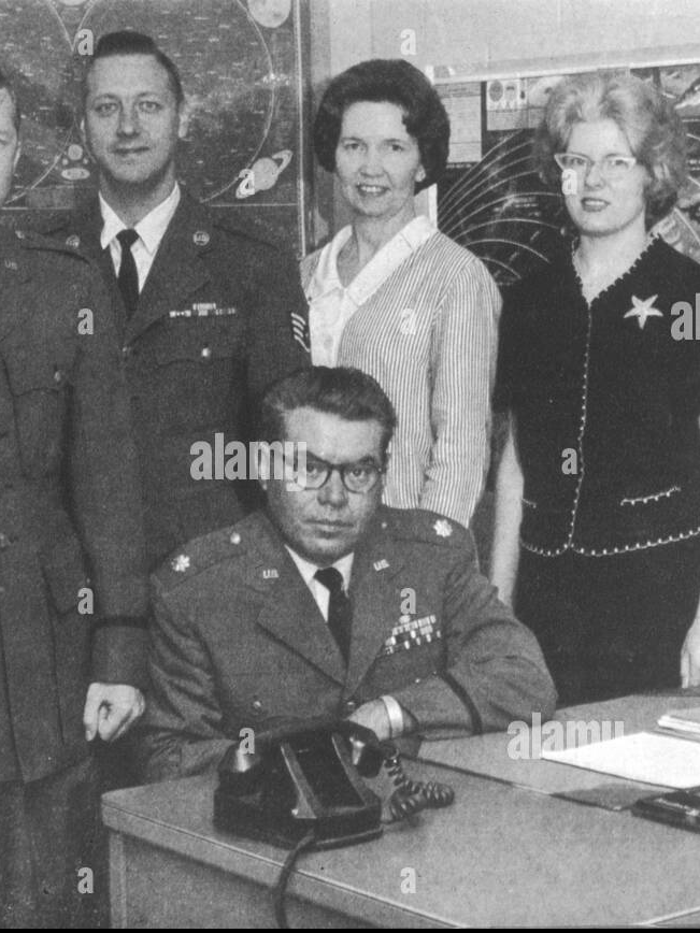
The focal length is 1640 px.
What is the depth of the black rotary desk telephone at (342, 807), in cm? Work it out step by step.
Edge pixels: (276, 926), (453, 792)
Real size across the view ≈ 22.2 cm
Size in the image = sqrt((453 - 276)^2 + (926 - 792)^2) = 222 px
Distance = focal length * real size / size in the image = 1640 * 22.2 / 222 = 164.0 cm
